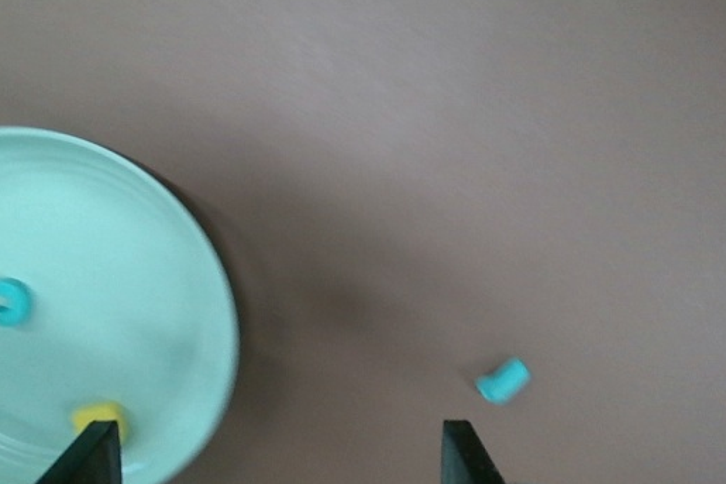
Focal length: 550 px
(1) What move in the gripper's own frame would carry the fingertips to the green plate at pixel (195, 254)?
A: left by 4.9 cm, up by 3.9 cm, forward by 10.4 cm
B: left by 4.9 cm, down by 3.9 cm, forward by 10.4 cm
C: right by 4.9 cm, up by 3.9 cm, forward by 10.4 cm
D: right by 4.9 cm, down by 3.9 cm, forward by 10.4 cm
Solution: A
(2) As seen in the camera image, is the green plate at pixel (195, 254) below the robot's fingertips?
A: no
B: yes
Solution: A
